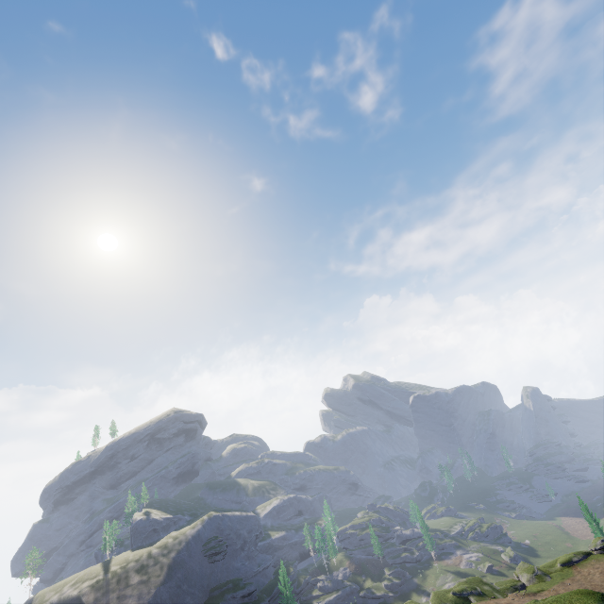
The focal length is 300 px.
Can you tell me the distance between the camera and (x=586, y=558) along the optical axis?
164ft

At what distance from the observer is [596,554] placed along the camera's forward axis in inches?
1975

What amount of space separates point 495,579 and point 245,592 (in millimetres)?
65269

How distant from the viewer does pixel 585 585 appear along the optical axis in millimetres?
43750

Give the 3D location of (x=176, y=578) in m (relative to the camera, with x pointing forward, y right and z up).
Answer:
(79.31, -33.09, -72.74)

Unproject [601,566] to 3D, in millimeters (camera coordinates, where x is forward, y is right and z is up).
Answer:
(46906, 46540, -41116)

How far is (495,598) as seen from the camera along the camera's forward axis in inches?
1730

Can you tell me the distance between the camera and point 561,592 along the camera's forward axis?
43.6 m

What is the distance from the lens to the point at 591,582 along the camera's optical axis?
4419 cm

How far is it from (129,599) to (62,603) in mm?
16705

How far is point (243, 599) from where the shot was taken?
7794 cm

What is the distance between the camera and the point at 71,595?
73.9 meters

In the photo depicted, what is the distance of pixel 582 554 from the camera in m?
50.5

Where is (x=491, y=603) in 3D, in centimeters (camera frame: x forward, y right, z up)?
(4222, 2645, -4215)
